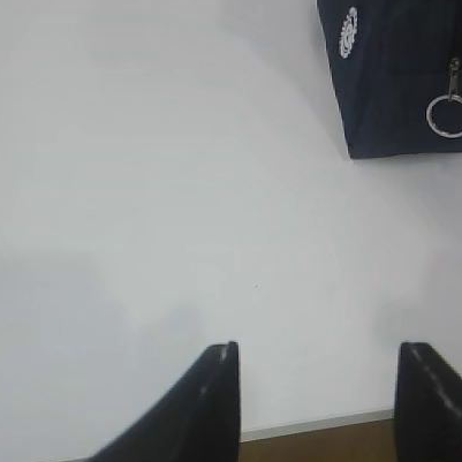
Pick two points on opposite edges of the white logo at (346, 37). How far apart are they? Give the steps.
True span ~ 3.2 cm
Opposite edges: (342, 56), (354, 8)
Span in the image = sqrt((354 - 342)**2 + (56 - 8)**2) = 49 px
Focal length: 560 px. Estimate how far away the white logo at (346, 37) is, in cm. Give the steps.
Distance = focal length * true span / span in the image = 560 * 3.2 / 49 = 36.6 cm
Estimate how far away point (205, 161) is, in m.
0.406
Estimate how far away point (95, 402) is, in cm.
30.6
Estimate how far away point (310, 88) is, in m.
0.455
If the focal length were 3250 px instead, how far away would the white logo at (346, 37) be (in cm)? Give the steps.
Distance = focal length * true span / span in the image = 3250 * 3.2 / 49 = 212.2 cm
